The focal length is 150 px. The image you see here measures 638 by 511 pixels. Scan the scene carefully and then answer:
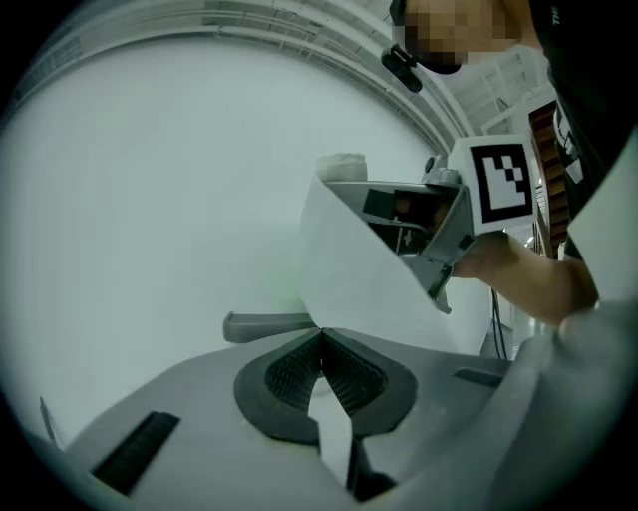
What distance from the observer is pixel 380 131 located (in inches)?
24.57

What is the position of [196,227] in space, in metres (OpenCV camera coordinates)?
(-0.208, -0.047, 0.210)

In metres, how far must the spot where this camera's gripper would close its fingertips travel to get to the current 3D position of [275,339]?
0.044

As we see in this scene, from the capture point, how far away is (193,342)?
0.174 m

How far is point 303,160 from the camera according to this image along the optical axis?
13.40 inches

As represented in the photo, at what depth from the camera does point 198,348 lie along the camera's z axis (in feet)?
0.574

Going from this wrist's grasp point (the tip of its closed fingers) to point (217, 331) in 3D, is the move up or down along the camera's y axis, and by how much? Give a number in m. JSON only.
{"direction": "down", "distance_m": 0.068}

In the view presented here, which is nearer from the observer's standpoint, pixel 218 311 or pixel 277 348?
pixel 277 348

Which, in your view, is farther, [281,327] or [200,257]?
[200,257]

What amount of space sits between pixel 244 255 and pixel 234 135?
29.0 cm

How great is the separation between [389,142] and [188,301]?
38.34 inches

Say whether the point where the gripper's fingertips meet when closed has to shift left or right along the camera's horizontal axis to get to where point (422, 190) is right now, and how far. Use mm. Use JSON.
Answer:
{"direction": "right", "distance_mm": 68}

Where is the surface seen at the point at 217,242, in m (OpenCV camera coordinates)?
(-0.171, -0.021, 0.223)

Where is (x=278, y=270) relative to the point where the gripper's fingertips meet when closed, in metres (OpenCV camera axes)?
(-0.082, -0.025, 0.152)

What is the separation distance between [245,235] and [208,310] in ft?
0.459

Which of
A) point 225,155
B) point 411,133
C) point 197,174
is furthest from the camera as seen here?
point 411,133

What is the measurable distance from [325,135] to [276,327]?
0.530m

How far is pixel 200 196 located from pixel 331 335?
0.989 feet

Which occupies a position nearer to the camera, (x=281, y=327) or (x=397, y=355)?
(x=397, y=355)

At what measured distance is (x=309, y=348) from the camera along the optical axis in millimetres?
85

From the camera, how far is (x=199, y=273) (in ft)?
0.659

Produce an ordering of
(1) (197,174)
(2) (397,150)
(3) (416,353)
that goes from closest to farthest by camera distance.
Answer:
(3) (416,353)
(1) (197,174)
(2) (397,150)

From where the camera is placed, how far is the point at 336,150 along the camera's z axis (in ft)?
1.344

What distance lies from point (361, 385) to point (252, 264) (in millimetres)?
233

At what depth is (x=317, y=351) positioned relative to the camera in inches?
3.74

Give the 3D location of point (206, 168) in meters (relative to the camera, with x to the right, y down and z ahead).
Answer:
(-0.223, -0.170, 0.230)

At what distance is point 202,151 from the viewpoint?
9.02 inches
